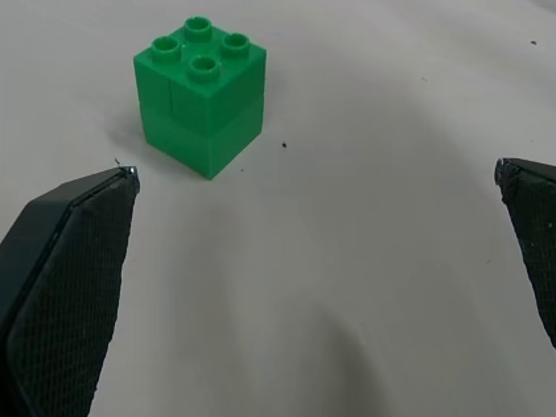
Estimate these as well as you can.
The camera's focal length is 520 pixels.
<question>Along the viewing direction, how far away is the green cube? (in m) Just the number.</question>
<answer>0.156</answer>
<question>Set the gripper width for the green cube: how wide is it? (in m) Just the number.</question>
<answer>0.052</answer>
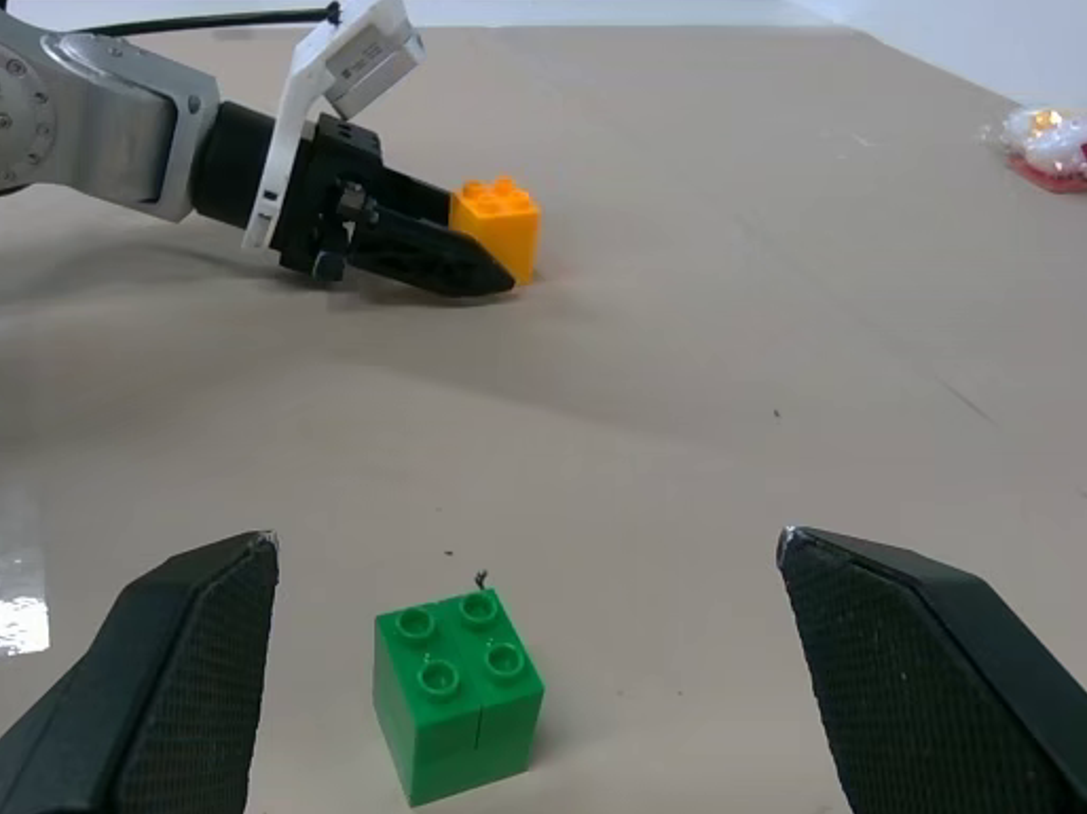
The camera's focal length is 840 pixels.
<question>Along the viewing direction, how far away is the green cube at (455, 700)? (in m) Just the number.</question>
<answer>0.185</answer>
<question>Set the gripper width for the yellow-orange cube at (500, 225): how wide is it? (in m) Just the number.</question>
<answer>0.042</answer>
